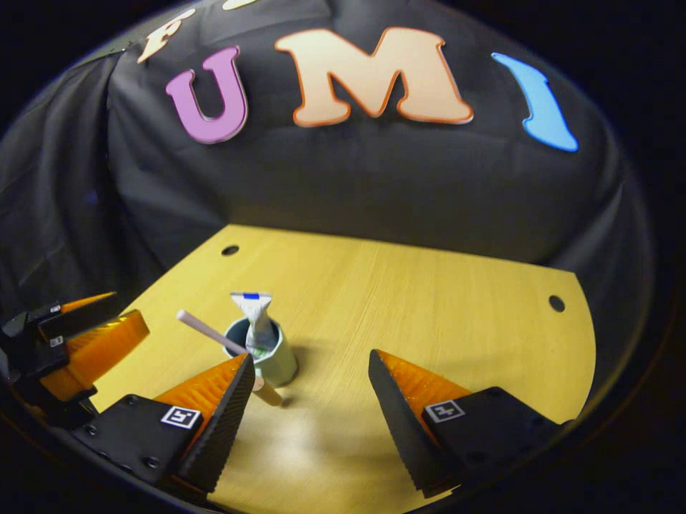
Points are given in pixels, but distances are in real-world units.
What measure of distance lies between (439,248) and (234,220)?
22.81 inches

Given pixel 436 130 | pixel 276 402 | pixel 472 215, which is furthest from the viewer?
pixel 472 215

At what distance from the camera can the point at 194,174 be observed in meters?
0.520

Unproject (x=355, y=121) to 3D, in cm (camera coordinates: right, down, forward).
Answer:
(3.6, -30.6, 38.0)

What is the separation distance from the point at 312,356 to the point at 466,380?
240 mm

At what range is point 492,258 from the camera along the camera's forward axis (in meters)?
0.462

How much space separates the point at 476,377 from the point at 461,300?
6.56 inches

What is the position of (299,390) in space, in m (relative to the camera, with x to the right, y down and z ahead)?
(-0.054, 0.210, 0.261)

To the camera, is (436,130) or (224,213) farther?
(224,213)

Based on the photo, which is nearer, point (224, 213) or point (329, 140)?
point (329, 140)

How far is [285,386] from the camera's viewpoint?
265 millimetres

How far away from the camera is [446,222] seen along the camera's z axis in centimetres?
48.0

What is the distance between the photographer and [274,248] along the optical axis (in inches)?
20.76

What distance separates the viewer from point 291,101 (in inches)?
14.44

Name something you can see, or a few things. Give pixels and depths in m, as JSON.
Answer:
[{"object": "cup", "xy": [280, 364], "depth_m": 0.231}, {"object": "desktop", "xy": [424, 308], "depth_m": 0.375}]

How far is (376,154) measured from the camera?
0.426m

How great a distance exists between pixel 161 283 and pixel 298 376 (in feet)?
1.410

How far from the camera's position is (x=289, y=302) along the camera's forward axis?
39.1cm
